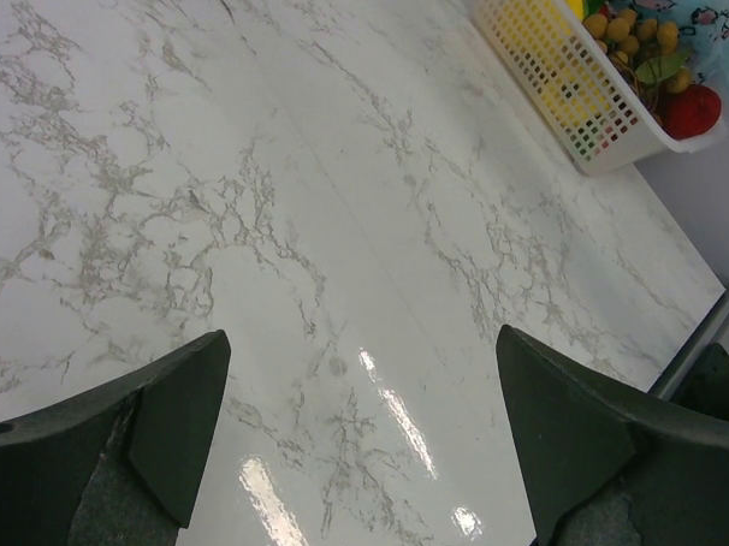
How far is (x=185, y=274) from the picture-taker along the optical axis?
285 mm

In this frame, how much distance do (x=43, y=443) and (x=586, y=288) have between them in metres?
0.499

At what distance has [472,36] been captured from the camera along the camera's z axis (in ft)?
2.019

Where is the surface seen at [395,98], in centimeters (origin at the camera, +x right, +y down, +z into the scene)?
(3.0, -17.4, 47.0)

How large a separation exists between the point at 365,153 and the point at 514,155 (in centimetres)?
20.6

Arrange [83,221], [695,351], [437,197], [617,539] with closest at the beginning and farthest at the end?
[617,539]
[83,221]
[437,197]
[695,351]

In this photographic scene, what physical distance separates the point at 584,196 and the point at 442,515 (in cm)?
42.4

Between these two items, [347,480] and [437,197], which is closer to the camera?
[347,480]

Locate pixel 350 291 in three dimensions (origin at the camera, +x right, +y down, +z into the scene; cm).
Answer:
(-1.0, 1.3, 33.8)

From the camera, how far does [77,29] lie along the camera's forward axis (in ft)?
1.075

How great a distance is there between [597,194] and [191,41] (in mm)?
484

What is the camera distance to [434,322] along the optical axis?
36.3 cm

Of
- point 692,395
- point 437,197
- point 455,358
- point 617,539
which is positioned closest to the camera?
point 617,539

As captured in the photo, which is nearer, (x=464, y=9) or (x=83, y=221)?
(x=83, y=221)

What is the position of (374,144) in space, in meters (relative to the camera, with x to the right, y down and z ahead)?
(0.009, -0.114, 0.423)

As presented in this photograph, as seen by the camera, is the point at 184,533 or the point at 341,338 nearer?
the point at 184,533

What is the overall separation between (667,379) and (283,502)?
418mm

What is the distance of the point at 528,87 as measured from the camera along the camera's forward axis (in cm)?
59.5

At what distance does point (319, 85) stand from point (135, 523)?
398 millimetres

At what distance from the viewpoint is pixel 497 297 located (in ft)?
1.345

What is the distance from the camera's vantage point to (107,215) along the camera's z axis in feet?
0.913

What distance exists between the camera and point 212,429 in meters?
0.134

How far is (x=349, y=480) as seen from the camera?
0.905ft
